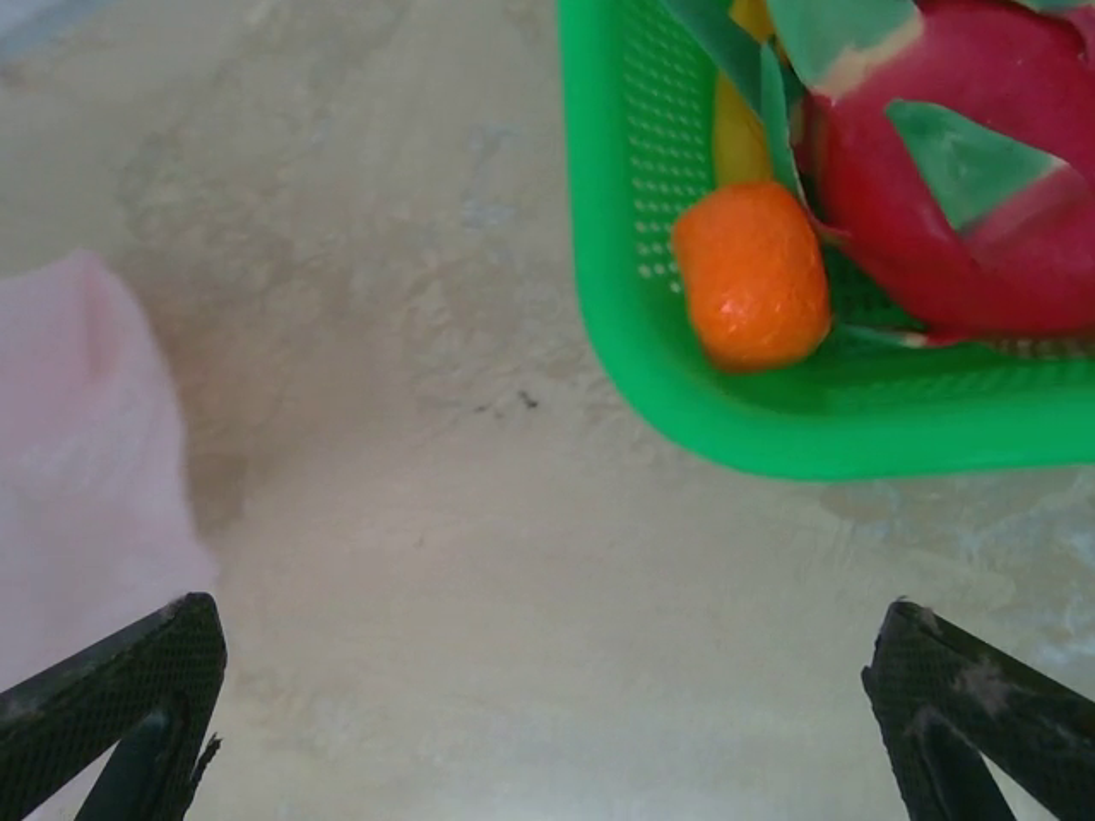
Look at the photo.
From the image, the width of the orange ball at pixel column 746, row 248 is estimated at 3.9 centimeters.
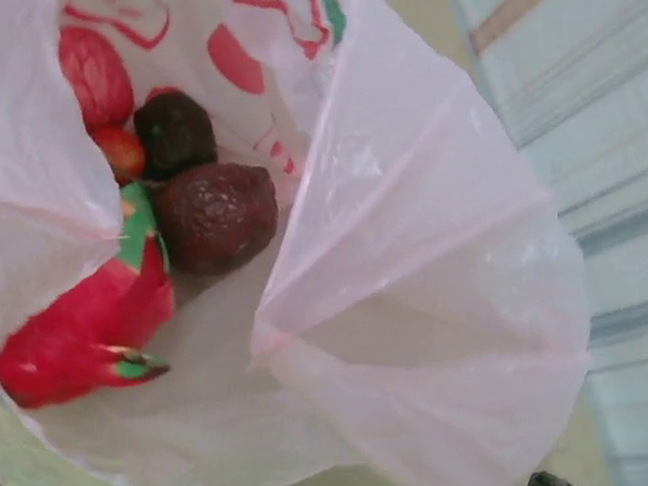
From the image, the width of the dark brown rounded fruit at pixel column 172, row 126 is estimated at 4.7 centimeters.
